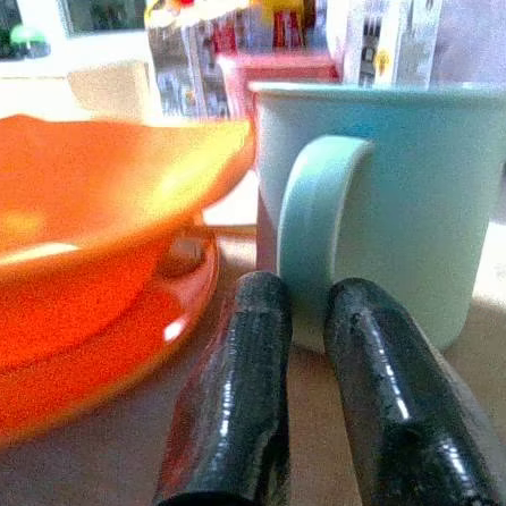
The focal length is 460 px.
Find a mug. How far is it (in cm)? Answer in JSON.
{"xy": [380, 178], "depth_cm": 11.2}
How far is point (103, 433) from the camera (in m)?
0.124
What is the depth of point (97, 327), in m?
0.143
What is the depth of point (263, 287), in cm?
9.0
